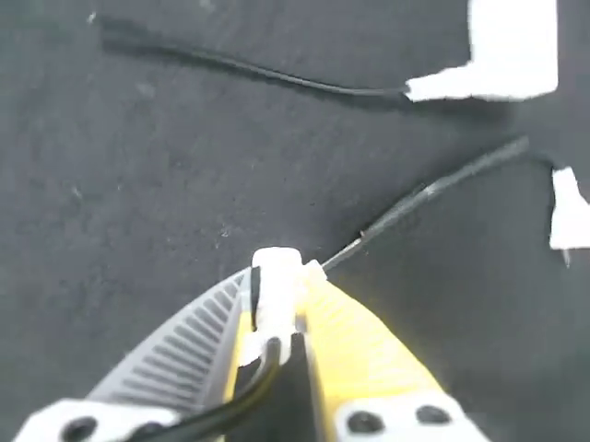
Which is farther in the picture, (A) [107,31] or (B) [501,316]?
(B) [501,316]

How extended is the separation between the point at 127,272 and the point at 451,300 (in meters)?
0.165

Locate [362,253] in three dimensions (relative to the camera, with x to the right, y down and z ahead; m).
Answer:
(0.039, 0.019, 0.208)

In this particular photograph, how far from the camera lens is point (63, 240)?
177 mm

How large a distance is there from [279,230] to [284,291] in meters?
0.073

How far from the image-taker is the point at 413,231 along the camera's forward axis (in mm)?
212

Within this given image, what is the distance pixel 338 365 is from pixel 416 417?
2.0 centimetres

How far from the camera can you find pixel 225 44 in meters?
0.174

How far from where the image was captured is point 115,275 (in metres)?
0.185

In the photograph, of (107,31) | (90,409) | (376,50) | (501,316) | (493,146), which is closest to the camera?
(90,409)

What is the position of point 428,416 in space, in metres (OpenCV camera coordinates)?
(0.026, 0.037, 0.078)

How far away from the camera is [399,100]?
19.5cm

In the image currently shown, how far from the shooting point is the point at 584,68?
212 millimetres

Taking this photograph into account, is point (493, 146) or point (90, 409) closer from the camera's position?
point (90, 409)

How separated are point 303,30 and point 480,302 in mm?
169

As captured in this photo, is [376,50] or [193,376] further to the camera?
[376,50]

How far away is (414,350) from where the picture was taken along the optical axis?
22.8 cm

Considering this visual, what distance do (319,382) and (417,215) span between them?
0.460ft

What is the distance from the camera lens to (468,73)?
0.185 metres

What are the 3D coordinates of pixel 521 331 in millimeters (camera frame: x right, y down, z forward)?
(135, 66, 240)

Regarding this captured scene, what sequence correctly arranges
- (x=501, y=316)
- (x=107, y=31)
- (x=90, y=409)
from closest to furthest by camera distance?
1. (x=90, y=409)
2. (x=107, y=31)
3. (x=501, y=316)

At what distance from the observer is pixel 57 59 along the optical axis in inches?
6.36

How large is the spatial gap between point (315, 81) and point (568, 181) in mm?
146
